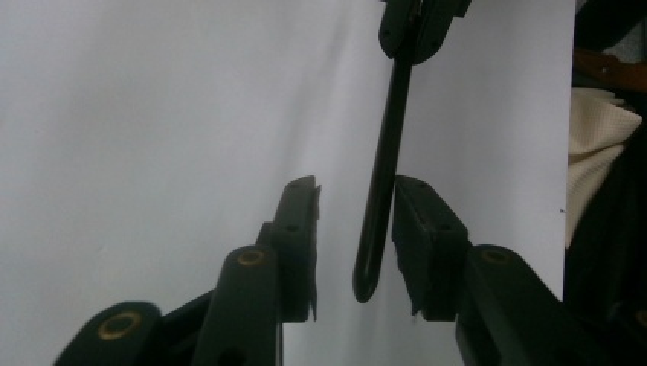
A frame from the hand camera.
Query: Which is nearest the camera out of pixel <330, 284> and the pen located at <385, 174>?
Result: pen located at <385, 174>
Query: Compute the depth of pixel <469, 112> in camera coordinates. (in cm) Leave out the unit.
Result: 18.5
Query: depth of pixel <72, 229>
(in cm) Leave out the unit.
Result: 15.0
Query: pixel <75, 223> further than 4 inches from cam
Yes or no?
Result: Yes
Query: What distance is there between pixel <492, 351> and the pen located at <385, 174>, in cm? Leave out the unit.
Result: 4.7
